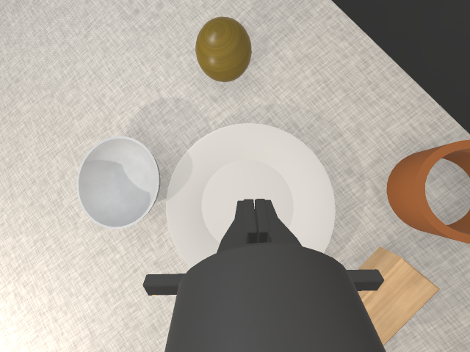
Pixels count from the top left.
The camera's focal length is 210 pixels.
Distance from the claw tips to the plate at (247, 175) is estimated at 126 mm.
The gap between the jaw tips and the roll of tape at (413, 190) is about 162 mm.
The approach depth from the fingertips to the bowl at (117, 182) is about 136 mm.
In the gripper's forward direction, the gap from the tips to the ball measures 157 mm.
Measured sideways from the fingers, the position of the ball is 24 mm left.
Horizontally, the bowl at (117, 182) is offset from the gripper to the left.
